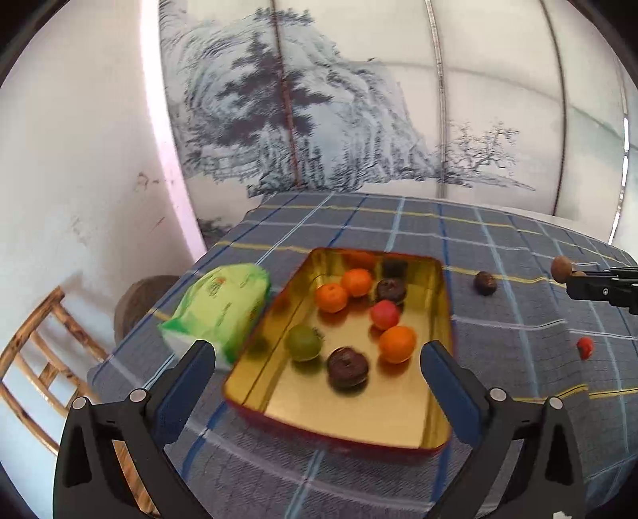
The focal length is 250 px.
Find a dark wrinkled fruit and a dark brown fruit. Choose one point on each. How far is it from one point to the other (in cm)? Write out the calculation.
Dark wrinkled fruit: at (390, 289), depth ≈ 29.1 cm
Dark brown fruit: at (486, 285), depth ≈ 28.5 cm
Difference in the image plane ≈ 14.6 cm
Depth difference = 29.1 − 28.5 = 0.6 cm
Straight-line distance = √(difference in the image plane² + depth difference²) = √(14.6² + 0.6²) = 14.6 cm
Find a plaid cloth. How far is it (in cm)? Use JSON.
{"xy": [517, 337], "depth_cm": 22.0}
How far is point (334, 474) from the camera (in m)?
0.146
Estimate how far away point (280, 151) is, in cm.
75.4
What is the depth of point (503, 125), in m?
0.520
